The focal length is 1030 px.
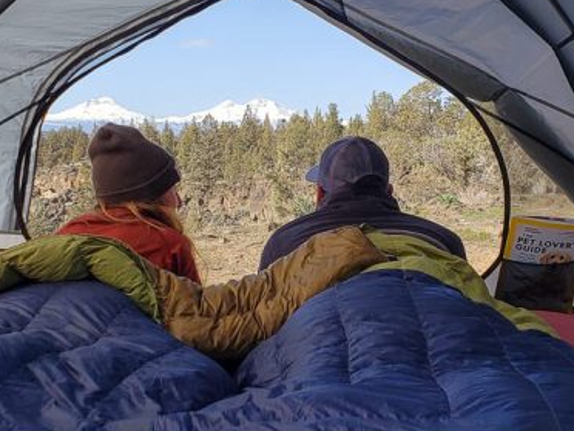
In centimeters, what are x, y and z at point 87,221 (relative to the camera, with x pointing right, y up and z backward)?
(-61, -2, -314)

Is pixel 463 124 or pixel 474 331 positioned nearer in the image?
pixel 474 331

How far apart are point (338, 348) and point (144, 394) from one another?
0.39 metres

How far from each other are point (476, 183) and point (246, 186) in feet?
8.52

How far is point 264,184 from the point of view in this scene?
9.68m

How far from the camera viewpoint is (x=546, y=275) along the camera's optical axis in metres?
3.42

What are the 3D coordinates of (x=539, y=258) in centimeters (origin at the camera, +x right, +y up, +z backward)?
(84, -15, -343)

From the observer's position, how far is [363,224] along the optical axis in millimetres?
2990

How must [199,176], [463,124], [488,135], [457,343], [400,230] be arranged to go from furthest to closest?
[199,176], [463,124], [488,135], [400,230], [457,343]

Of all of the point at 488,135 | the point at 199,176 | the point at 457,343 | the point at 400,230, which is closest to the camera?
the point at 457,343

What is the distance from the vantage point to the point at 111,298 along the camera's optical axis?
2248 millimetres

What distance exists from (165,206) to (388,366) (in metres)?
1.80

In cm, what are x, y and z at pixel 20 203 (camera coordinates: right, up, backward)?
(-101, 4, -387)

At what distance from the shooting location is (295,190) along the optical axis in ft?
30.2

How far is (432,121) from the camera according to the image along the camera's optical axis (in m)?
9.01

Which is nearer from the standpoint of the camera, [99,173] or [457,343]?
[457,343]

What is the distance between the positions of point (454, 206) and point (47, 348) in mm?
6181

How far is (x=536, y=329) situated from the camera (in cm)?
232

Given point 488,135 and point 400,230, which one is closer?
point 400,230

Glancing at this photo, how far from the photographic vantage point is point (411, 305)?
209cm

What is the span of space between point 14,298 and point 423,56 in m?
2.06

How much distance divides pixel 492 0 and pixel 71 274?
184cm

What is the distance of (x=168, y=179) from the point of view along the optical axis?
3454 millimetres
